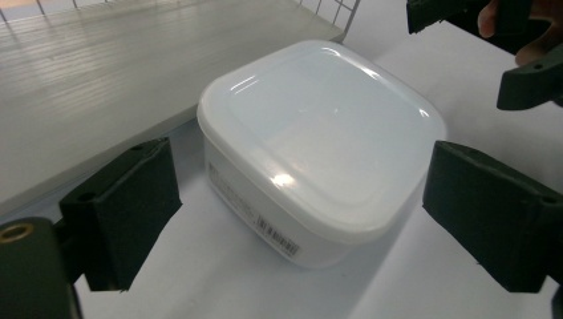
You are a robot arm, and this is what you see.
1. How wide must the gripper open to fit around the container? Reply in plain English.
The container is roughly 11.2 centimetres across.
